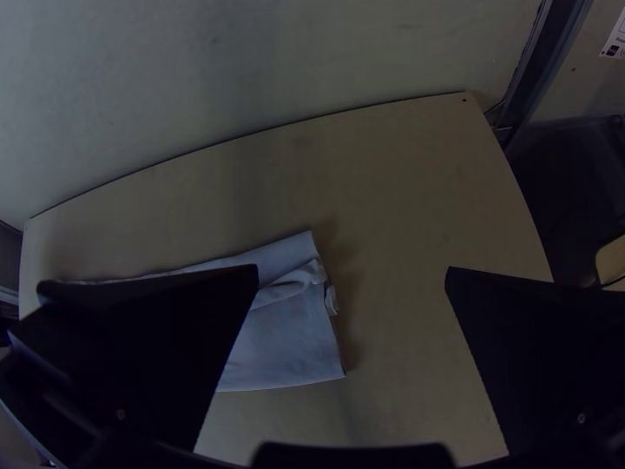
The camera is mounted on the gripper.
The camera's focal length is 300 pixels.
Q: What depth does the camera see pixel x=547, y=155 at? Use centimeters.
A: 119.1 cm from the camera.
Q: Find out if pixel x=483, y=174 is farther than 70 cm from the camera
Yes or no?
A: no
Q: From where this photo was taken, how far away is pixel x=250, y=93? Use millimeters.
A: It's roughly 417 mm from the lens.
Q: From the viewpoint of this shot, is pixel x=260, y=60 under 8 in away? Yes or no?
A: no
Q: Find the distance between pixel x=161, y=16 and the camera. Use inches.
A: 10.3 in, roughly.
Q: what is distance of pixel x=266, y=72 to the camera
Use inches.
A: Around 15.1 in.
